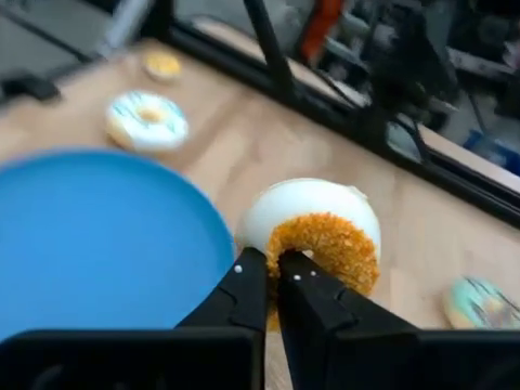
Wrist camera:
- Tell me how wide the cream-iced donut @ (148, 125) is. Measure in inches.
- About 3.1 in across.
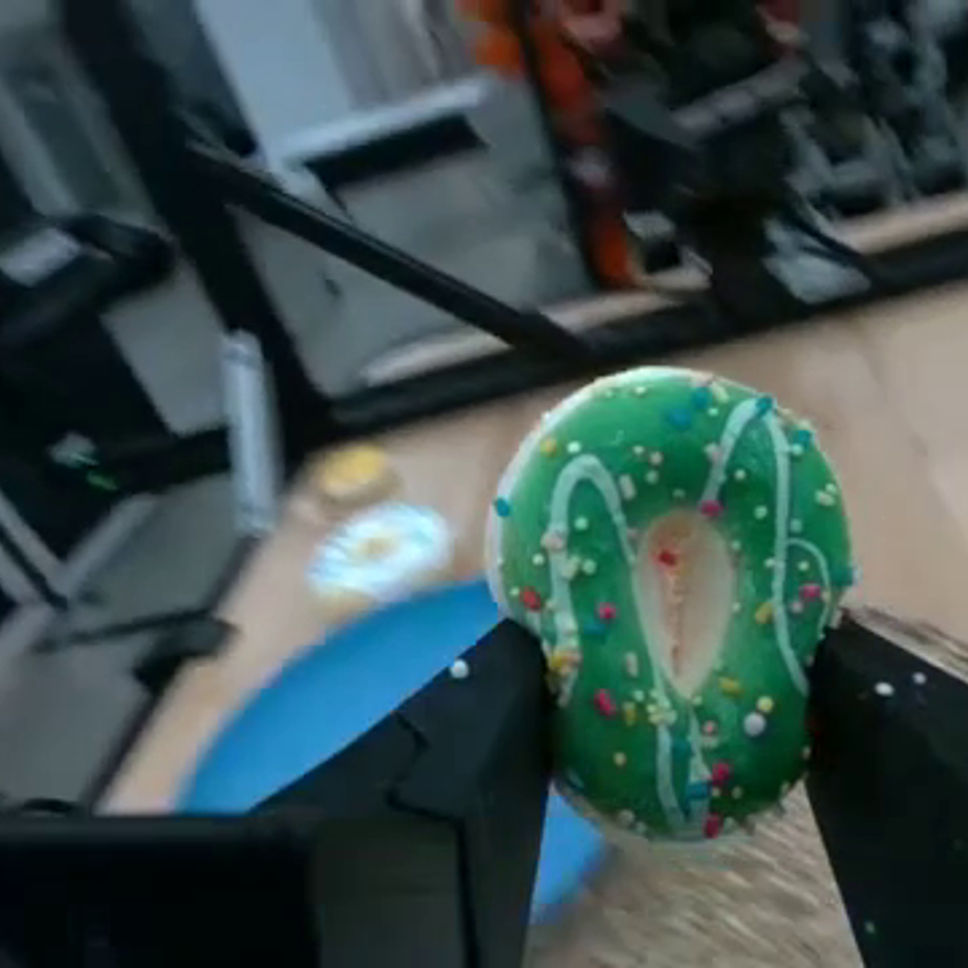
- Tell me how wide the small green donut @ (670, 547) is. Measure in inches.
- About 1.3 in across.
